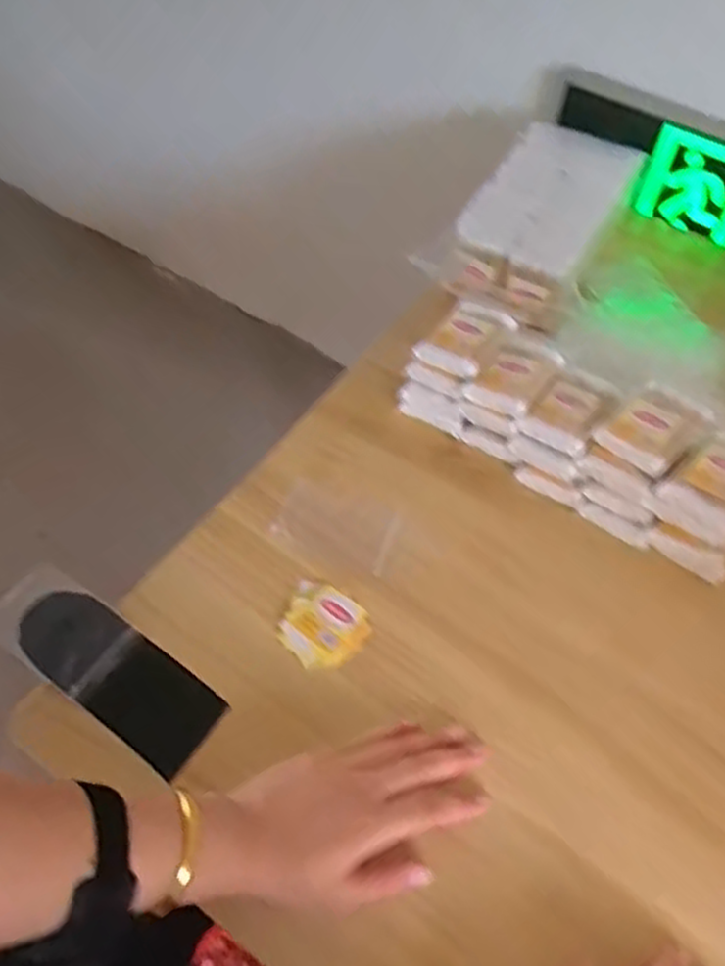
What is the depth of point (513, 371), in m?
0.626
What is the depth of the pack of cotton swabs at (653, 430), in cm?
57.7
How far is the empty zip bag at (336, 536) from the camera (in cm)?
62.7
